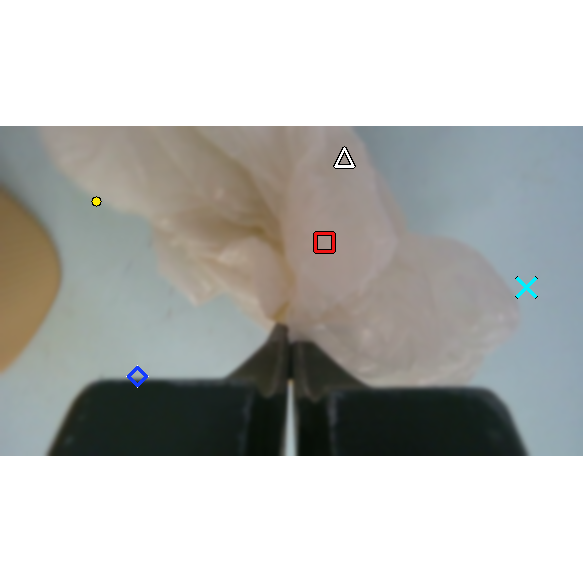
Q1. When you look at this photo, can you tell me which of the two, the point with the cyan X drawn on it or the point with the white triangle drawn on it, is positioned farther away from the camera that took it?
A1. Between the point with the white triangle drawn on it and the point with the cyan X drawn on it, the one that lies farther from the camera is the point with the cyan X drawn on it.

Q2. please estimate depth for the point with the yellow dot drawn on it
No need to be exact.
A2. The distance from the camera to the point with the yellow dot drawn on it is 9 in.

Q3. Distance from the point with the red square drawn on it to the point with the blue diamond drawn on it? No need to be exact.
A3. The 3D distance between the point with the blue diamond drawn on it and the point with the red square drawn on it comes to 9 in.

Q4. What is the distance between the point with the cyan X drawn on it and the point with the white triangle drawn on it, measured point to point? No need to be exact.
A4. Straight-line distance, the point with the cyan X drawn on it to the point with the white triangle drawn on it: 7 in.

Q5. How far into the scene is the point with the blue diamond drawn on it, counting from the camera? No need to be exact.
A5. Judging by eye, the point with the blue diamond drawn on it is 11 in from the camera.

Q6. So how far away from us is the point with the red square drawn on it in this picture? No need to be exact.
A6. The camera is separated from the point with the red square drawn on it by 7 in.

